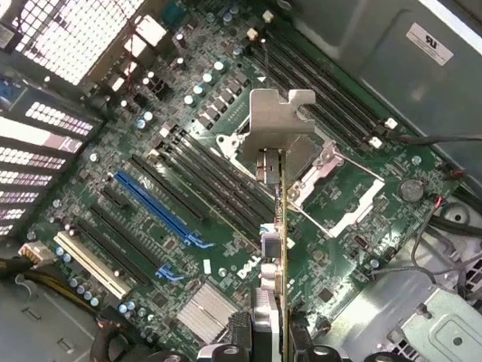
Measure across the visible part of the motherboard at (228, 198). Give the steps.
True size ≈ 28.3 cm
Opposite edges: (118, 103), (348, 302)
Size in pixels = √((348 − 118)² + (302 − 103)²) = 304 px
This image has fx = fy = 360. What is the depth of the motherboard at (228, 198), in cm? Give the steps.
Distance from the camera = focal length × true size / size in pixels = 360 × 28.3 / 304 = 33.5 cm
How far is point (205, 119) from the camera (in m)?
0.33
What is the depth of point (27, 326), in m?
0.28
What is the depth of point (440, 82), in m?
0.24
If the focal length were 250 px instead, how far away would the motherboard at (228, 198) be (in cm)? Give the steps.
Distance from the camera = focal length × true size / size in pixels = 250 × 28.3 / 304 = 23.3 cm
